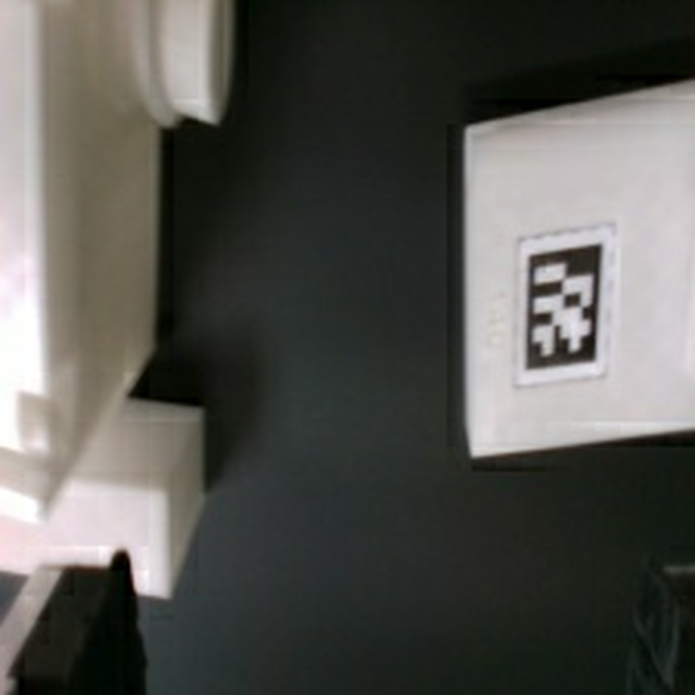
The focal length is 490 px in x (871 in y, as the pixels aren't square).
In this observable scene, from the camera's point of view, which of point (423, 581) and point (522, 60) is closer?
point (522, 60)

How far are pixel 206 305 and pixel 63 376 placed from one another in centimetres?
5.3

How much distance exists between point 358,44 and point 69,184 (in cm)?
7.6

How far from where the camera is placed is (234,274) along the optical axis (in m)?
0.155

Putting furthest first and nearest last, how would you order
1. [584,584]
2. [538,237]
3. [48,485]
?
[584,584] → [538,237] → [48,485]

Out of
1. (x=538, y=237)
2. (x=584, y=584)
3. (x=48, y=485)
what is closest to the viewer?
(x=48, y=485)

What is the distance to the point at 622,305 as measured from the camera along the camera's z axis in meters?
0.137

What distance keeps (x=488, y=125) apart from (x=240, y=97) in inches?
2.80

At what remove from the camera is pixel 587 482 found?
164 mm

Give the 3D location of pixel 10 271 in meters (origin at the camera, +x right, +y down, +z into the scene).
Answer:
(-0.067, -0.008, 0.096)

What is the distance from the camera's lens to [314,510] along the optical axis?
0.172 metres

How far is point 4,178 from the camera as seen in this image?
0.305 feet

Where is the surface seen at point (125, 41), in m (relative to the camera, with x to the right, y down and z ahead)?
(-0.049, -0.036, 0.106)

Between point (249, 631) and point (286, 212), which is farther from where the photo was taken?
point (249, 631)

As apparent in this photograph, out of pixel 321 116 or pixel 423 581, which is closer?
pixel 321 116

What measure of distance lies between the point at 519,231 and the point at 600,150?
0.023m

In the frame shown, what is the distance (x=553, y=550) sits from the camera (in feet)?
0.559

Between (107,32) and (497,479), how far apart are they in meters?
0.134

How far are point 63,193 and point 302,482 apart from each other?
0.301 feet

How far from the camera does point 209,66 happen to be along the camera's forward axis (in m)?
0.108

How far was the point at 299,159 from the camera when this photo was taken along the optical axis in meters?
0.147

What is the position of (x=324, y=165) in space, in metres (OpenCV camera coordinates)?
(-0.008, -0.030, 0.147)

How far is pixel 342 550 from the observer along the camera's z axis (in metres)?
0.175
